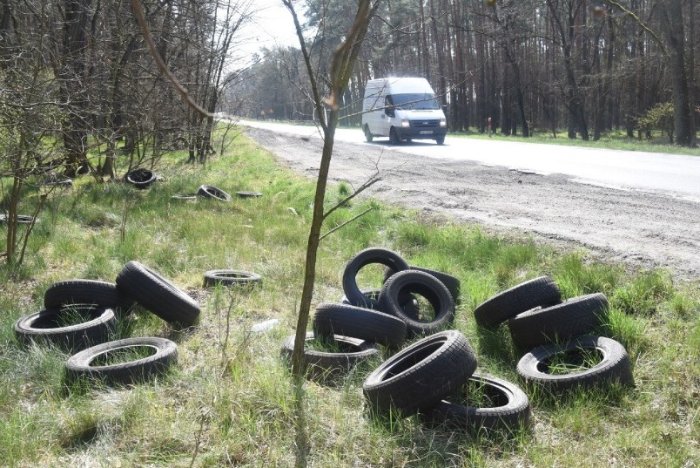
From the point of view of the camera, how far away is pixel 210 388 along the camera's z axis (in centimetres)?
387

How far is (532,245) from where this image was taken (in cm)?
702

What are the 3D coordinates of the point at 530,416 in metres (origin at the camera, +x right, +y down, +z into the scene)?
(1.04, 1.05, 3.75)

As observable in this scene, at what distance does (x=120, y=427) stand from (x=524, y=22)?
45.8 m

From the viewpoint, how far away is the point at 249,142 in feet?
106

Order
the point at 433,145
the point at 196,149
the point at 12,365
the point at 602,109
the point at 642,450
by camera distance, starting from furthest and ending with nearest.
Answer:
the point at 602,109 > the point at 433,145 > the point at 196,149 > the point at 12,365 > the point at 642,450

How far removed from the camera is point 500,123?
5629cm

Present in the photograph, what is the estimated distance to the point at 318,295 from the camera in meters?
6.50

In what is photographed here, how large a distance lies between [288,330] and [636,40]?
40472mm

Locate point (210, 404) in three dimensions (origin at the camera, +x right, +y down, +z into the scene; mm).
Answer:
(-791, 966, 3698)

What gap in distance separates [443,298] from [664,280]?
6.00 ft

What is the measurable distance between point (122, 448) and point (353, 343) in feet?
6.55

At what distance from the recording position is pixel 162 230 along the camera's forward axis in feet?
30.3

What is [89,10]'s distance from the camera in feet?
42.9

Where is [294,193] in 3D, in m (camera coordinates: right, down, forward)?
(-1.10, -0.81, 12.99)

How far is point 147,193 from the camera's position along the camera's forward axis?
12.8m

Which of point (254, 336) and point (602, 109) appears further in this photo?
point (602, 109)

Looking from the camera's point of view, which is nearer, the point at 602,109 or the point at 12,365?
the point at 12,365

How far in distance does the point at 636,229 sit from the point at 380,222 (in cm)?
348

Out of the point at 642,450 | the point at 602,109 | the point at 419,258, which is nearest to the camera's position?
the point at 642,450

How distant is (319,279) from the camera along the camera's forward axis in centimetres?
703

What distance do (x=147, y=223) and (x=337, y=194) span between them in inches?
148

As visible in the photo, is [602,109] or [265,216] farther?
[602,109]
